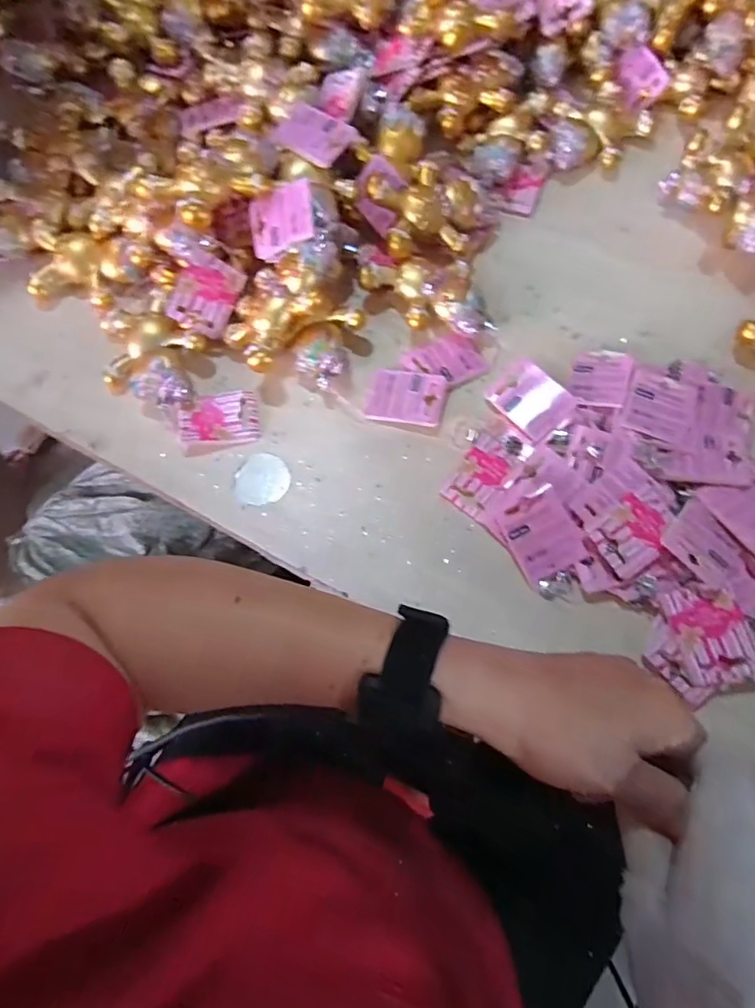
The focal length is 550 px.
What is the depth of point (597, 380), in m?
0.428
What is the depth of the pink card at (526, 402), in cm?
43.0
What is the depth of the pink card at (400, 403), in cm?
44.1
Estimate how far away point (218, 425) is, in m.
0.435
